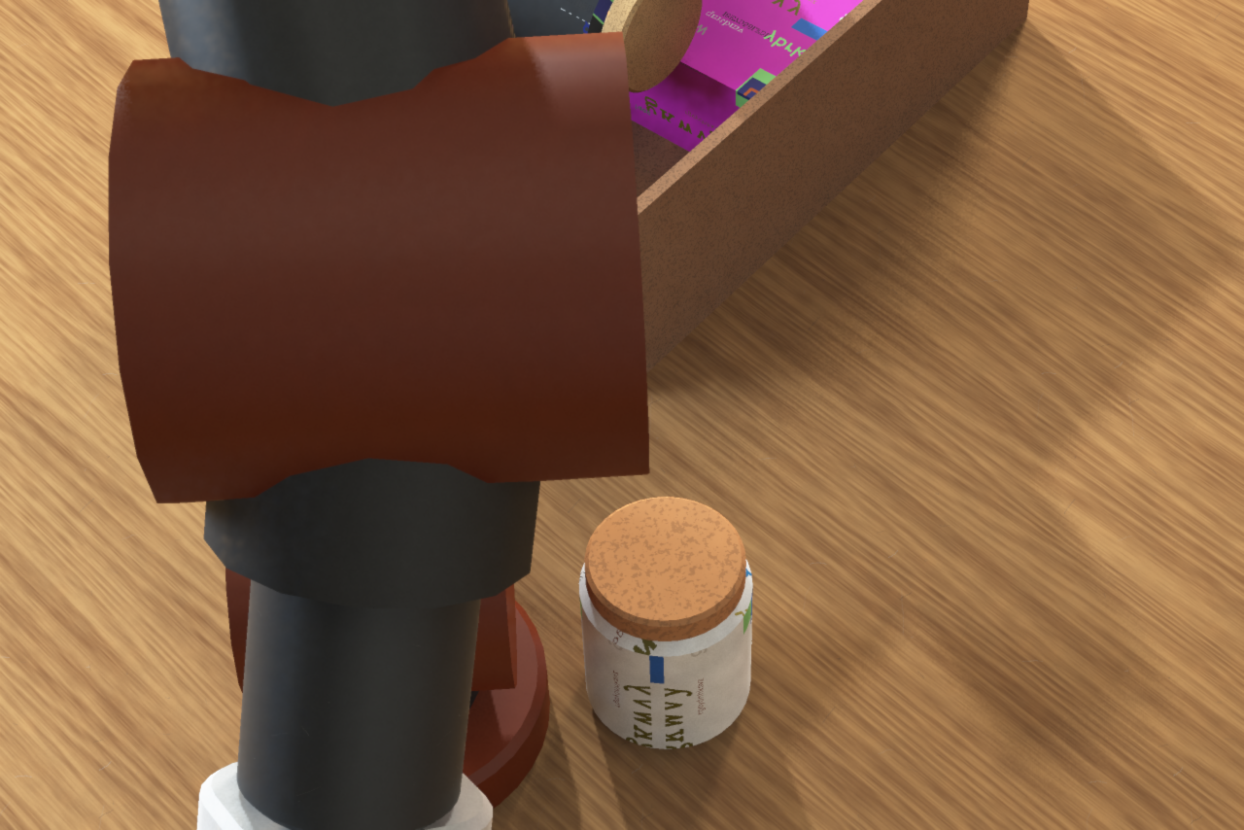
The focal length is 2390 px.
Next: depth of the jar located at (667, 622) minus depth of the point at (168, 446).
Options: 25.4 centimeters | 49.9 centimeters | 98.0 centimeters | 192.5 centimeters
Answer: 49.9 centimeters
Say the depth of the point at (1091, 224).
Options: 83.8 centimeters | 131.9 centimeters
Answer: 131.9 centimeters
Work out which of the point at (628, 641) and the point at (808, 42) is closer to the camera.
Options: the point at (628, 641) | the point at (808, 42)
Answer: the point at (628, 641)
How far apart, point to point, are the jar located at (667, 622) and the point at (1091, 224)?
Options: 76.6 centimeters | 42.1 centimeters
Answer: 42.1 centimeters
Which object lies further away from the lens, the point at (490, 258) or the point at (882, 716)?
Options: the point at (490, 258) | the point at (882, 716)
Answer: the point at (882, 716)
